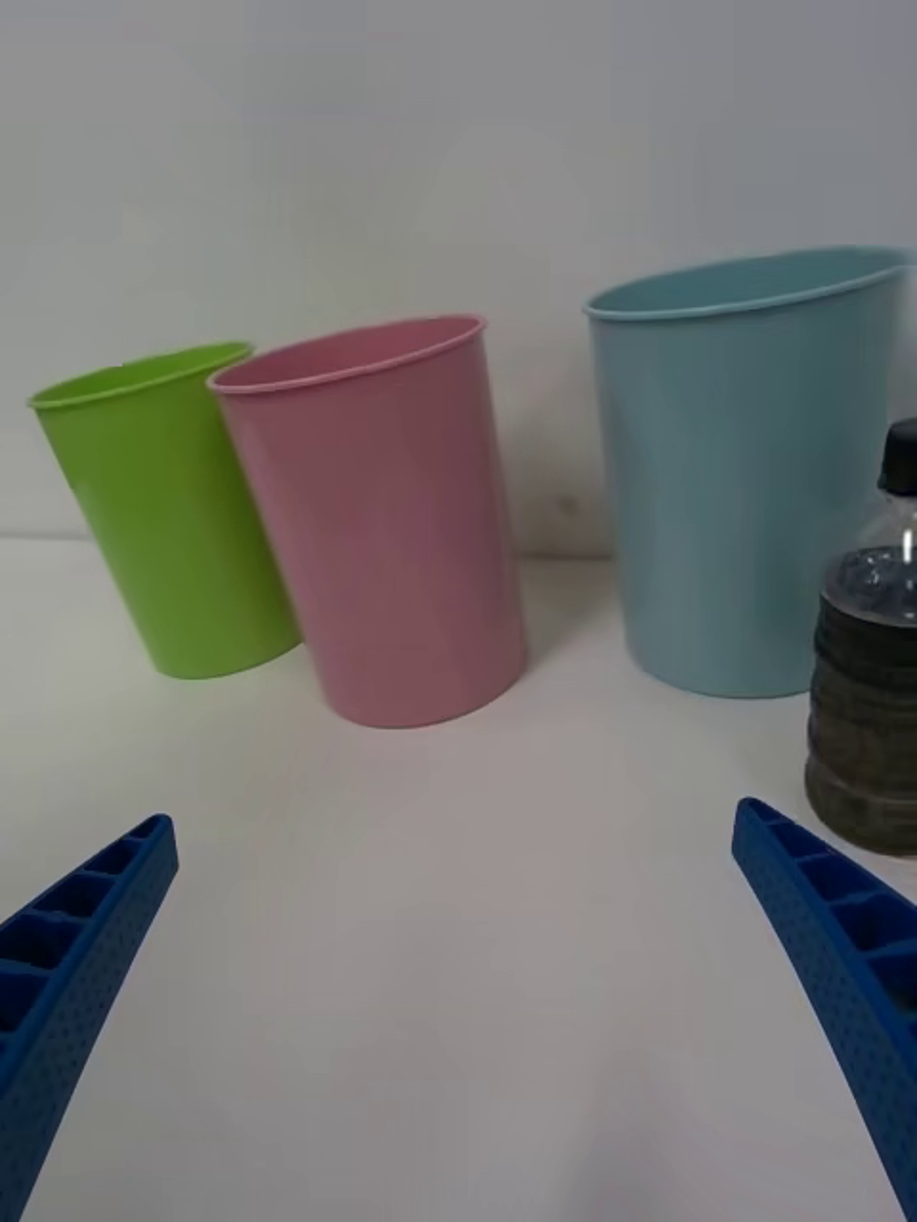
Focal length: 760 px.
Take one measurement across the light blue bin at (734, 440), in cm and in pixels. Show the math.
Actual span ≈ 26.2 cm
Edge pixels: (743, 259), (794, 692)
Span in pixels = √((794 - 743)² + (692 - 259)²) = 436 px
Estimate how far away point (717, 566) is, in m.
0.404
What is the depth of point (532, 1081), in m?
0.271
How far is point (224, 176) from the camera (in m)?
0.590
